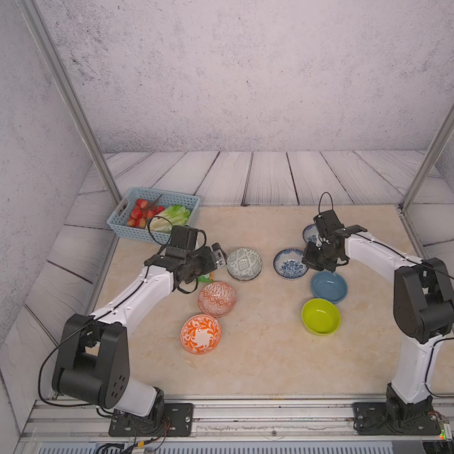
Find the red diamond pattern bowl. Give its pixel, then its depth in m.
(216, 299), 0.955 m
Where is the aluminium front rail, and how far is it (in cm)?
(275, 420), 75.7 cm
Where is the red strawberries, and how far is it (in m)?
(142, 211), 1.165 m
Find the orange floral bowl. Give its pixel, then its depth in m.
(201, 334), 0.881 m
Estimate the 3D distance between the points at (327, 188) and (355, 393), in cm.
73.1
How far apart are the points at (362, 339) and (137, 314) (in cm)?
67.4
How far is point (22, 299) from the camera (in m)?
0.722
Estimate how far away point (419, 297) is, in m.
0.524
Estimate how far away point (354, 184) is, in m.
1.193
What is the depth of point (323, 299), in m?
0.916
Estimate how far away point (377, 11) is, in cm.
76.9
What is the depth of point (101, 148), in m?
1.060
